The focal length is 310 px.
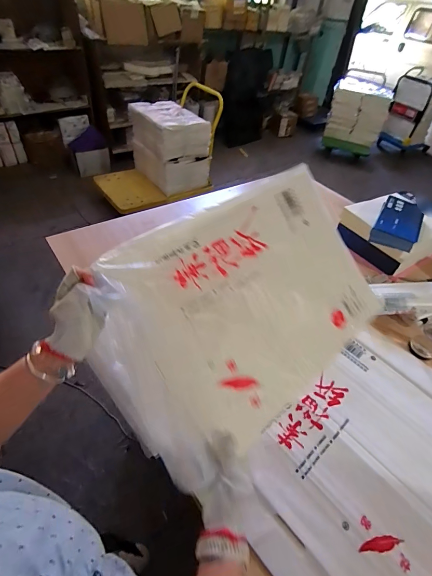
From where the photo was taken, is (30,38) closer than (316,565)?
No

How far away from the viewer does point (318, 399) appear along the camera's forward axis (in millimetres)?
690

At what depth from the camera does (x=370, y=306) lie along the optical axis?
0.722m

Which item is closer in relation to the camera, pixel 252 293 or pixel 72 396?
pixel 252 293

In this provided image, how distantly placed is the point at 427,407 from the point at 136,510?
1.051m

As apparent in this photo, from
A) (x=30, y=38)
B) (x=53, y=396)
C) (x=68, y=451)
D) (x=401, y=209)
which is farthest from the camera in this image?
(x=30, y=38)

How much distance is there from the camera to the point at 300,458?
604 mm

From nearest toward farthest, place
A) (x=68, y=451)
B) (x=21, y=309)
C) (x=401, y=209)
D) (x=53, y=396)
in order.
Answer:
1. (x=401, y=209)
2. (x=68, y=451)
3. (x=53, y=396)
4. (x=21, y=309)

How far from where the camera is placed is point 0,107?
7.127 ft

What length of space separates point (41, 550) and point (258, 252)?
51.7 centimetres

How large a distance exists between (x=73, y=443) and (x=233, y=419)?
103.6 centimetres

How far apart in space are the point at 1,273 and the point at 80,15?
1798 millimetres

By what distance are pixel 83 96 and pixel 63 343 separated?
8.622 feet

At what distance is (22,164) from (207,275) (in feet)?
8.328

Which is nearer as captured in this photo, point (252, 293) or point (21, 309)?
point (252, 293)

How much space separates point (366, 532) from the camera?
1.744 feet

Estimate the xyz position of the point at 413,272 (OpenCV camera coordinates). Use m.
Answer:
(0.692, -0.054, 1.081)

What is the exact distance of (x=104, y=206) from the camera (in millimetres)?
2226

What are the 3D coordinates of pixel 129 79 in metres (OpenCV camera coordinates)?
(-0.663, -1.602, 2.363)

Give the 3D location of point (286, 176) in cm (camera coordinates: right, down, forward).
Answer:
(16.2, -25.6, 70.9)

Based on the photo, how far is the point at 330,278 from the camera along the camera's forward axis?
0.692 meters

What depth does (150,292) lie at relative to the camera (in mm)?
481

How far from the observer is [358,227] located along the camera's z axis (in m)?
1.067
